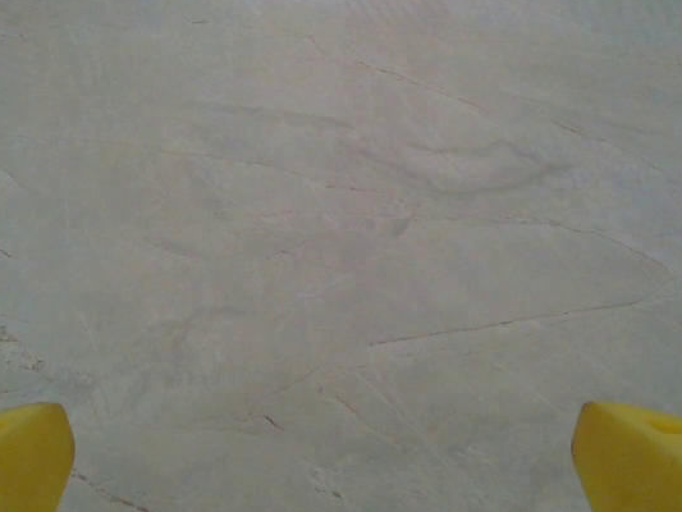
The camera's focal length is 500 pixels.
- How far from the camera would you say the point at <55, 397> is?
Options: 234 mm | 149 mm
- 149 mm
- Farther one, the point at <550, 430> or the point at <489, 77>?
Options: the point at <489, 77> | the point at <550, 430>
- the point at <489, 77>
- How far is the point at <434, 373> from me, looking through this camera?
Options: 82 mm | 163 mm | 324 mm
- 163 mm
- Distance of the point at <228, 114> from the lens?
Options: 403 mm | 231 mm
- 231 mm
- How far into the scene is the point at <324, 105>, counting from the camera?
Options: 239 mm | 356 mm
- 239 mm
